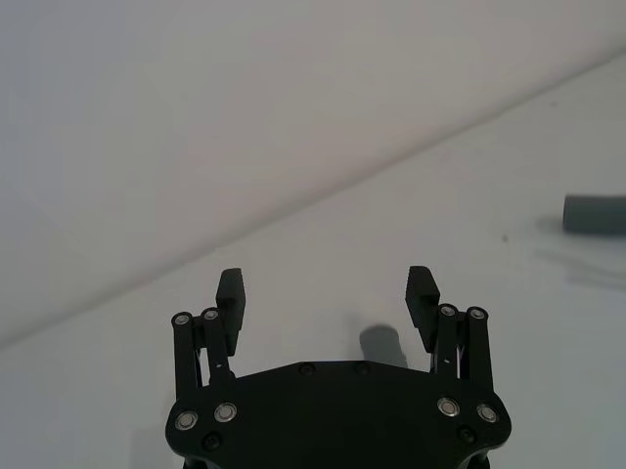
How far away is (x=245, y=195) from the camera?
1.266 ft

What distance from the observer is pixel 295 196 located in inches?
16.53

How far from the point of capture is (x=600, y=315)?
23.3cm

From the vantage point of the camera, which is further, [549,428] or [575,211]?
[575,211]

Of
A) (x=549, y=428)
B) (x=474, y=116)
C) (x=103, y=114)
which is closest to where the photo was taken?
(x=549, y=428)

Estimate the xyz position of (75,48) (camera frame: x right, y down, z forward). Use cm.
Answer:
(-15.8, -12.6, 25.5)

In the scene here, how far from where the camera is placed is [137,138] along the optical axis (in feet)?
0.998

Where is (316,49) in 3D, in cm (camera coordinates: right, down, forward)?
(0.4, -17.3, 35.4)

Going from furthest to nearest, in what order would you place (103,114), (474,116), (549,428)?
1. (474,116)
2. (103,114)
3. (549,428)

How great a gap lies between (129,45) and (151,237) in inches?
6.27

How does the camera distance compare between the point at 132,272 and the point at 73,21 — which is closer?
the point at 73,21

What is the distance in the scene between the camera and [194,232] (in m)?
0.369

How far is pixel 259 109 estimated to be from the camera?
1.154 ft

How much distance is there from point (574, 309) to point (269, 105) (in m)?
0.288

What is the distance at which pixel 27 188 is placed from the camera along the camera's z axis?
0.916ft

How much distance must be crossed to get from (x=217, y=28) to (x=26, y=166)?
174 millimetres

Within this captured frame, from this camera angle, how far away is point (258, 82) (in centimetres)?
33.8

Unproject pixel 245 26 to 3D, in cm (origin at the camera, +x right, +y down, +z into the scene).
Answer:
(-5.4, -16.9, 30.9)

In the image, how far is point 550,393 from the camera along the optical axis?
202mm

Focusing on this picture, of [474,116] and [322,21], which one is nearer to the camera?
[322,21]

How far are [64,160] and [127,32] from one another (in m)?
0.104

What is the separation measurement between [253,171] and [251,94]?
7.3 cm
